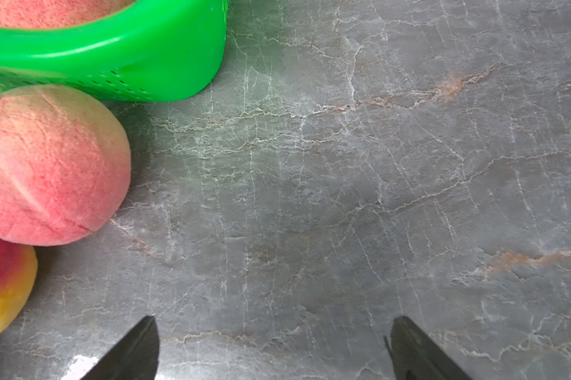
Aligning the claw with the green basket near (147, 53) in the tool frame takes 0.045 m left and 0.079 m up.
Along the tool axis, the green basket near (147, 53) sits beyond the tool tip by 0.044 m.
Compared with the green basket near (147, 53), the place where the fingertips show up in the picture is lower.
